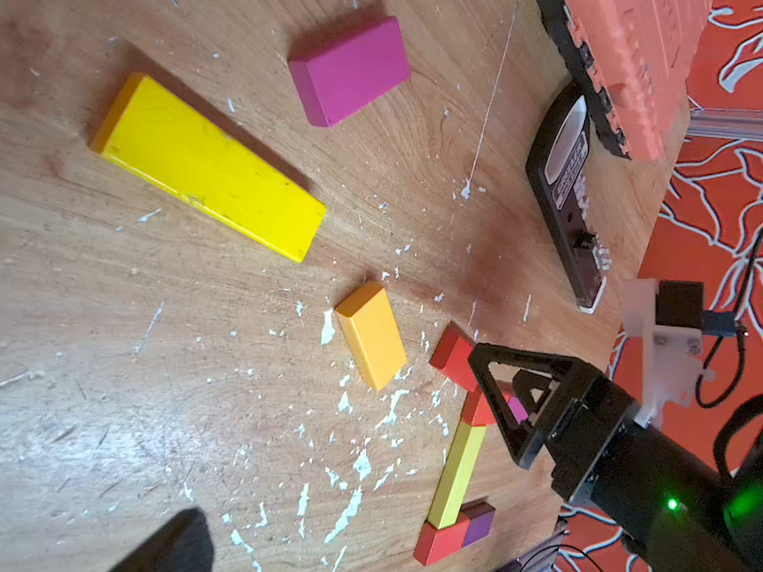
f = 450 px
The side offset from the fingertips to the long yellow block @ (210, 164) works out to 8.4 centimetres to the left.
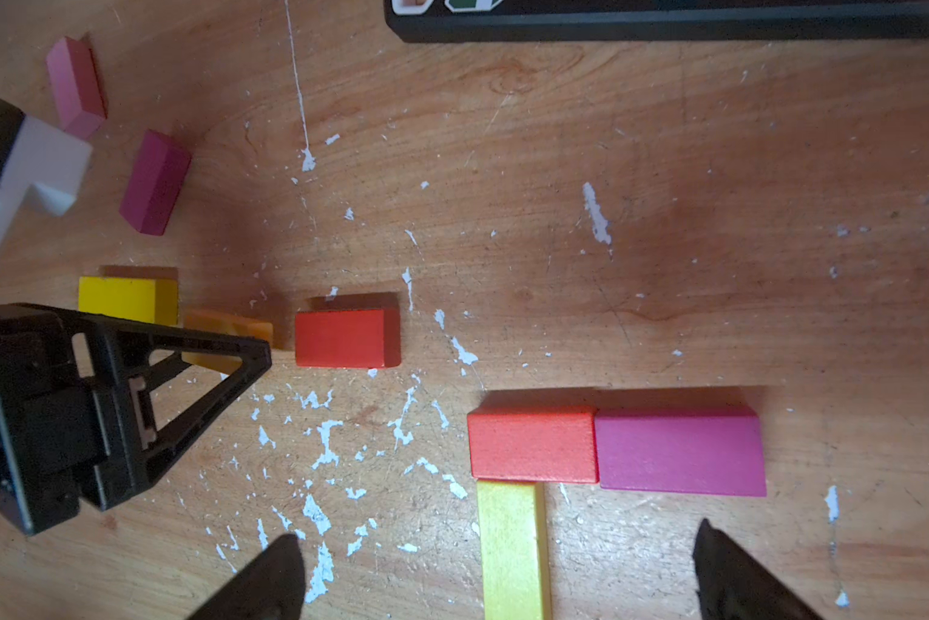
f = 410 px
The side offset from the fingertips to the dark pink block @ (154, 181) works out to 23.5 centimetres to the left.
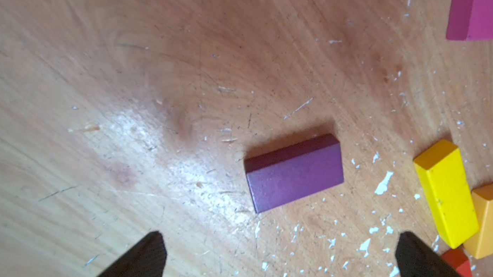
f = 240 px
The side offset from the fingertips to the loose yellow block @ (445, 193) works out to 12.5 centimetres to the right.
